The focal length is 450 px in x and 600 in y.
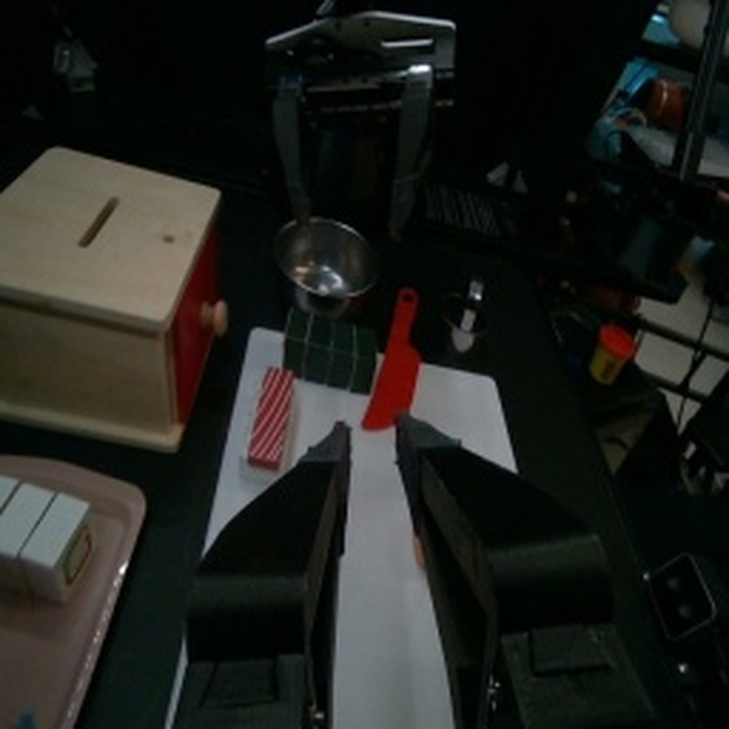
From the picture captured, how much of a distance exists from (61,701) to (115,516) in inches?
3.46

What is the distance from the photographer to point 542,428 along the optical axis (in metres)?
0.46

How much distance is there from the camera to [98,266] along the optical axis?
0.29 m

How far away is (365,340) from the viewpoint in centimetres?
41.9

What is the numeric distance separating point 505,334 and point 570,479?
0.16 metres

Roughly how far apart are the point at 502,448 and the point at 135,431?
1.061ft

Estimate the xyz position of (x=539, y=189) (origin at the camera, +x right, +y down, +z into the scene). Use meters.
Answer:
(0.292, -0.226, 0.746)

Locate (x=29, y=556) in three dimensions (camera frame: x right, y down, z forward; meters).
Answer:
(-0.190, 0.080, 0.250)

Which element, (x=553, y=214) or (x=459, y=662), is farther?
(x=553, y=214)

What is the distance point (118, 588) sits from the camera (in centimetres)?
28.1

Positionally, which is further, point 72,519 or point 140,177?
point 140,177

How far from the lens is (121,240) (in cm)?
31.3

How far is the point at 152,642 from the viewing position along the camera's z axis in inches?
10.86

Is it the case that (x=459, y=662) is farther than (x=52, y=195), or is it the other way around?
(x=52, y=195)

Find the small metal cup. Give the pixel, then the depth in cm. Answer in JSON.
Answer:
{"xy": [331, 266], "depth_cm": 51.4}

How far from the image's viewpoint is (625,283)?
682mm

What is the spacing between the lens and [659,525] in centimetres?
41.8

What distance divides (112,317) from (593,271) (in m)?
0.64
